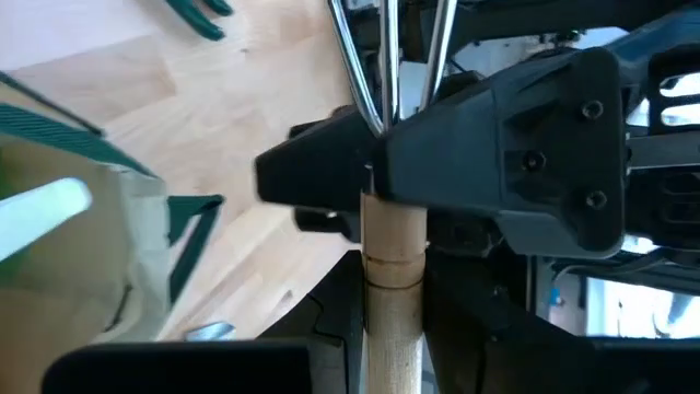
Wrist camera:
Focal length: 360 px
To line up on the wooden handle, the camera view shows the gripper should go up.
